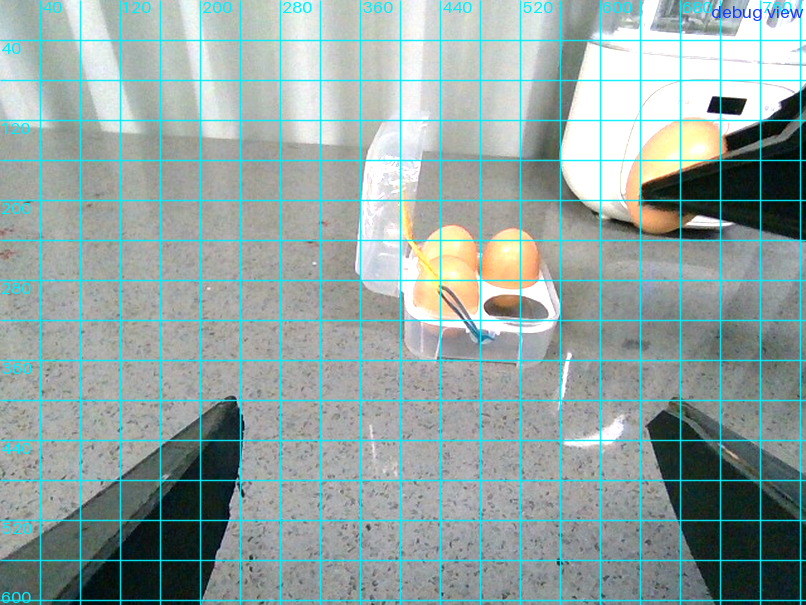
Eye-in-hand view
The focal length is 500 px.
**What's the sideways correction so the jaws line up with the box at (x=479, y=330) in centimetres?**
Just about 3.8 centimetres right.

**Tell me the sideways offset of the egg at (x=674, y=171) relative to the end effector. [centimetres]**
From here, 11.0 centimetres right.

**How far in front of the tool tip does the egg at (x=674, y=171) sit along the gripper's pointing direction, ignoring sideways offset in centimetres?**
14.1 centimetres.

